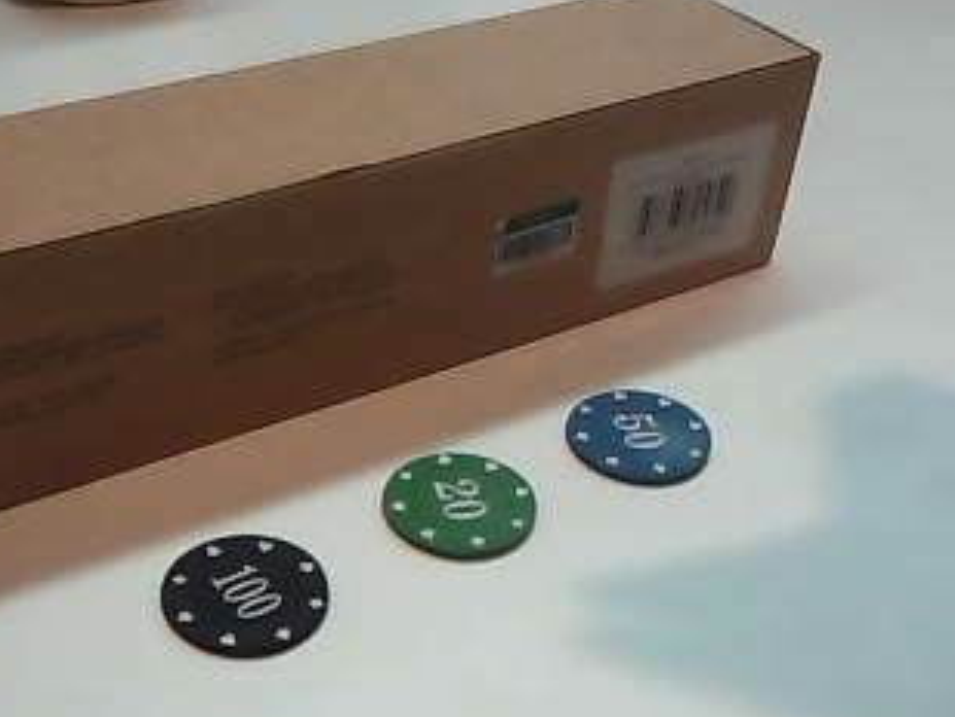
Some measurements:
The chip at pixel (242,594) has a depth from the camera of 32.0 centimeters.
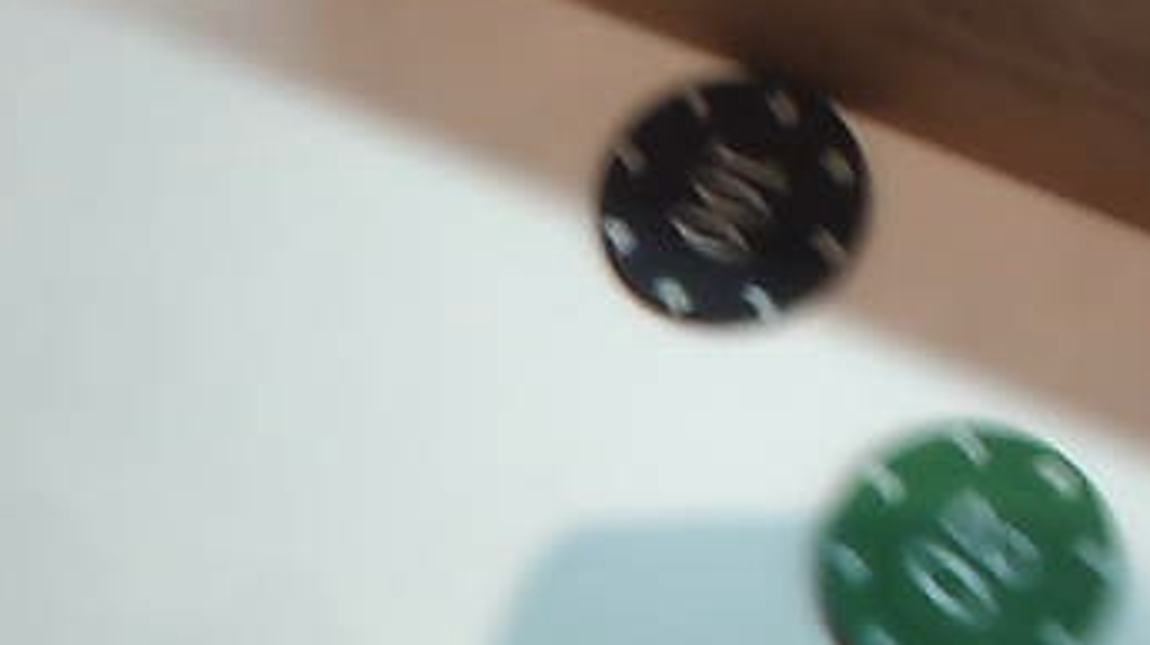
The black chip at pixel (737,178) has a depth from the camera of 21.1 centimeters.
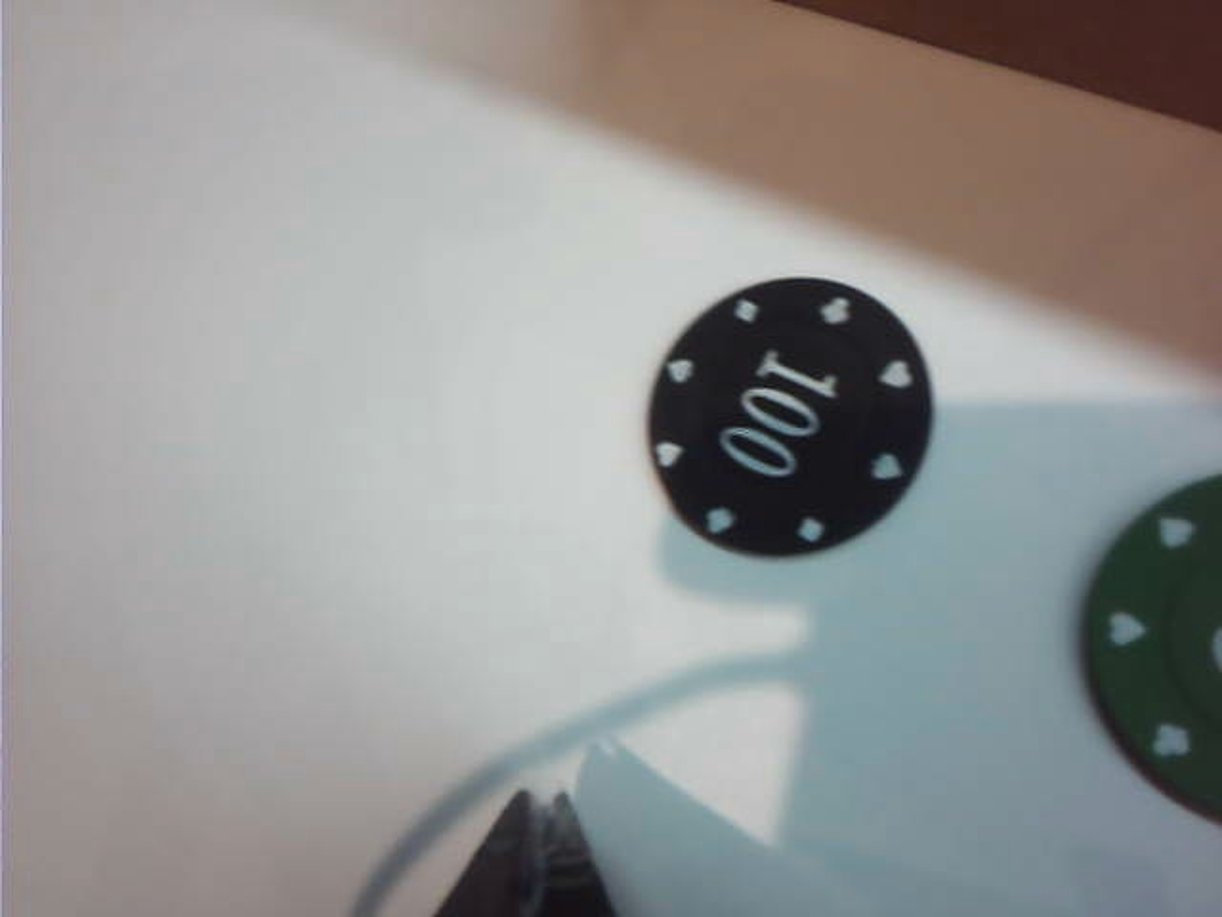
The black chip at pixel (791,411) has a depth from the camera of 11.8 centimeters.
